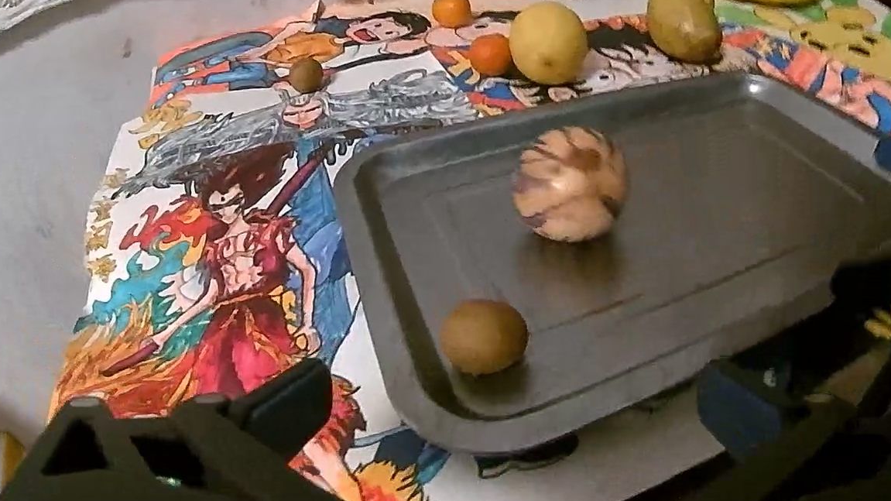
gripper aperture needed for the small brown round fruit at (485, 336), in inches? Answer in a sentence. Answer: To grasp the small brown round fruit at (485, 336), the gripper must open about 1.2in.
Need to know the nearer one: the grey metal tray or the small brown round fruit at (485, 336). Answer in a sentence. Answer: Of the grey metal tray and the small brown round fruit at (485, 336), the lower depth value goes to the small brown round fruit.
